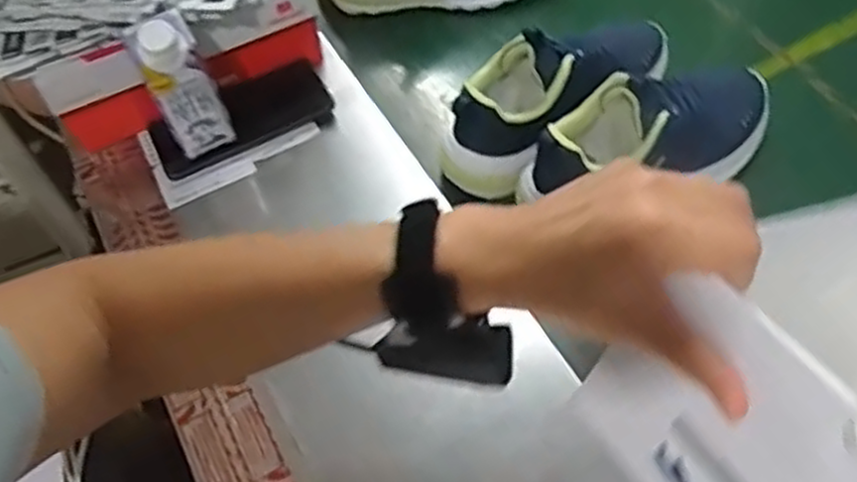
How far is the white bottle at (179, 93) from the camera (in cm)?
64.4
